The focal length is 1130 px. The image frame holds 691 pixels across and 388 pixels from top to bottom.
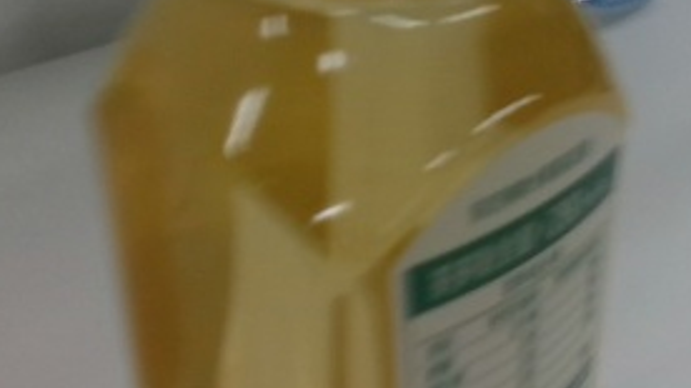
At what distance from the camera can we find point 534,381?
0.175 metres

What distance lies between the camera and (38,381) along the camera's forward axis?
0.297 metres

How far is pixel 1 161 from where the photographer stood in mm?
388

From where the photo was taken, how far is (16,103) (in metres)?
0.420

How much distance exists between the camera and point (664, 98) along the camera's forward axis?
0.401 metres

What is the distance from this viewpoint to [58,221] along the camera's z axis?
35.7cm

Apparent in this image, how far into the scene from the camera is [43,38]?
45.4 cm

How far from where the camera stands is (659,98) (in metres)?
0.401

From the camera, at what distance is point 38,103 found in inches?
16.53
